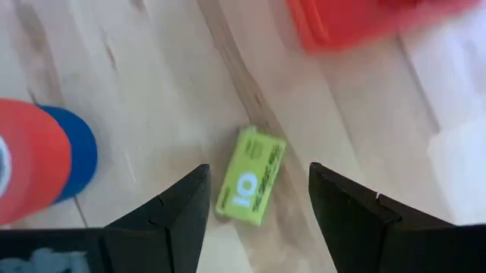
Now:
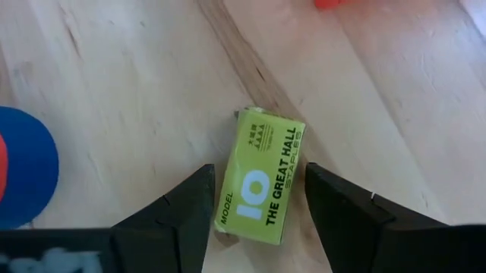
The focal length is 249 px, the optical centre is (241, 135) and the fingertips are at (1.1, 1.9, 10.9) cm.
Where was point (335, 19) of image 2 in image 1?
[318, 62]
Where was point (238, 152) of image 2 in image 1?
[236, 159]
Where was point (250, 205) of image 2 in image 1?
[242, 197]
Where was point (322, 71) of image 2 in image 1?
[304, 102]
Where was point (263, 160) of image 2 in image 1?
[254, 166]
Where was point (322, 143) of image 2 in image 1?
[297, 156]
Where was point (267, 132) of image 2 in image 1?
[258, 146]
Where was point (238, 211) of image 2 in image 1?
[233, 200]
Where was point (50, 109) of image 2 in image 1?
[91, 110]
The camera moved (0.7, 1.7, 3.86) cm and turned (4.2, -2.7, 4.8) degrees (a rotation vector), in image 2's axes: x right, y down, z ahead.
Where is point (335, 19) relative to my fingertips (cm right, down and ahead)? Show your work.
In image 1: (318, 62)
Lens distortion: small
Without the rotation = (318, 62) rotated by (-4.2, 2.7, -4.8) degrees = (324, 74)
Shift in y = 74 - 19 = 55 px
Pixels from centre = 74 - 135 = -61 px
Depth = (focal length × move down - pixels from centre × move ahead) / shift = (249 × 1.7 - (-61) × 3.86) / 55 = (423.3 - (-235.46)) / 55 = 658.76 / 55 = 12.0 cm
Right of the camera = (x - centre x) × depth / focal length = (335 - 241) × 12.0 / 249 = 4.5 cm
Down from the camera = (y - centre y) × depth / focal length = (19 - 135) × 12.0 / 249 = -5.6 cm
From the fingertips = (right, down, depth) - fingertips = (4.5, -5.6, 12.0) - (1.1, 1.9, 10.9) = (3.4, -7.5, 1.1) cm
Between the fingers? no
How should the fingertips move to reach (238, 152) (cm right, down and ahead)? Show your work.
In image 1: (236, 159)
Lens distortion: small
Without the rotation = (236, 159) rotated by (-4.2, 2.7, -4.8) degrees = (251, 177)
Shift in y = 177 - 152 = 25 px
Pixels from centre = 177 - 135 = 42 px
Depth = (focal length × move down - pixels from centre × move ahead) / shift = (249 × 1.7 - 42 × 3.86) / 25 = (423.3 - 162.12) / 25 = 261.18 / 25 = 10.4 cm
Right of the camera = (x - centre x) × depth / focal length = (238 - 241) × 10.4 / 249 = -0.1 cm
Down from the camera = (y - centre y) × depth / focal length = (152 - 135) × 10.4 / 249 = 0.7 cm
From the fingertips = (right, down, depth) - fingertips = (-0.1, 0.7, 10.4) - (1.1, 1.9, 10.9) = (-1.2, -1.2, -0.5) cm
Between the fingers? maybe
